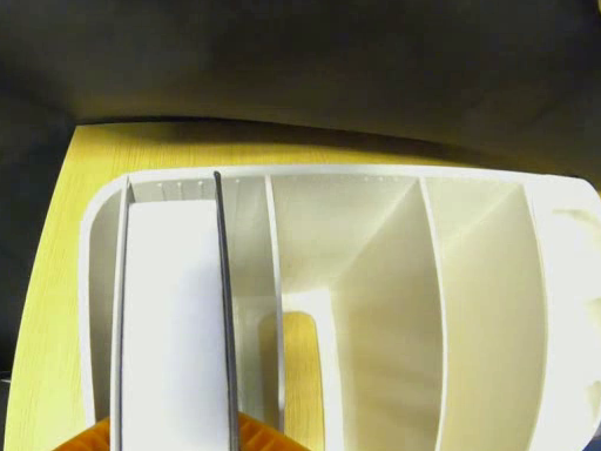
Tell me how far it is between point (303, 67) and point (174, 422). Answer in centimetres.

That's roughly 26.8 cm.

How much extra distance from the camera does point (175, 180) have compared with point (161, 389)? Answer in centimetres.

Around 6.0 cm deeper.

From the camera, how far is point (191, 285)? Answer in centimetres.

That's 12.4 cm.

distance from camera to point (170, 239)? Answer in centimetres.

13.3 cm from the camera.

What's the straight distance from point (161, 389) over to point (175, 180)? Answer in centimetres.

Around 10.2 cm.

